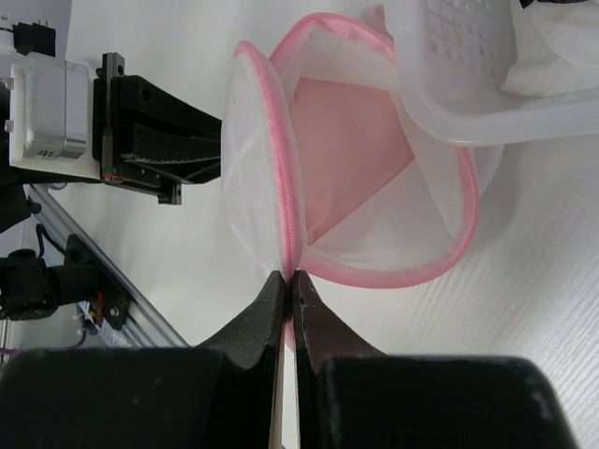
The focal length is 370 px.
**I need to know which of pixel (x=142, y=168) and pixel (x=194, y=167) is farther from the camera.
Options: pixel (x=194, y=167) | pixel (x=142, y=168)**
pixel (x=194, y=167)

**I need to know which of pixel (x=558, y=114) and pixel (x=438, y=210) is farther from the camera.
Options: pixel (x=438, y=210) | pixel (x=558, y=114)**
pixel (x=438, y=210)

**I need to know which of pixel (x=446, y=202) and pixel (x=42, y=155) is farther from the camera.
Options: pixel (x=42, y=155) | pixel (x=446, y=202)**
pixel (x=446, y=202)

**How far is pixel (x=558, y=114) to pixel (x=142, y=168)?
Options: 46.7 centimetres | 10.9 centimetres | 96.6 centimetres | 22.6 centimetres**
22.6 centimetres

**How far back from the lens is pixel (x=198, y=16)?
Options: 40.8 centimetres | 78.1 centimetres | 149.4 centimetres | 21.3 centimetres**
40.8 centimetres

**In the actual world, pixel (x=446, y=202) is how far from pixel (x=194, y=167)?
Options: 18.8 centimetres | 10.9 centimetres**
18.8 centimetres

